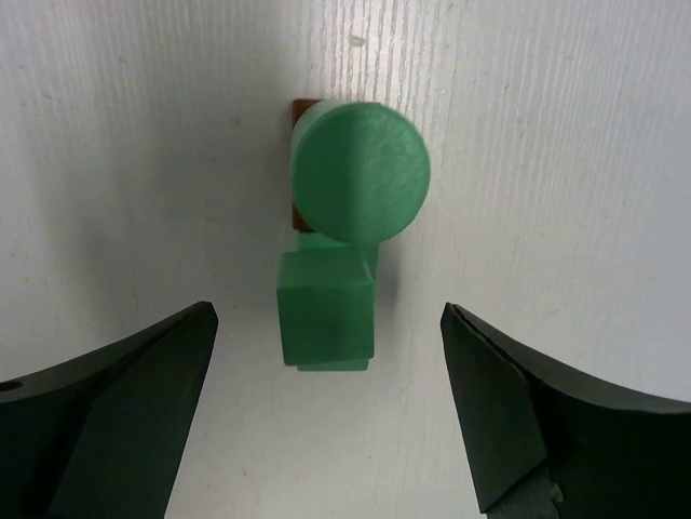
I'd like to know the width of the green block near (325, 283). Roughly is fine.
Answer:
0.03 m
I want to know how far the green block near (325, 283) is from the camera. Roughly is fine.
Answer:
0.13 m
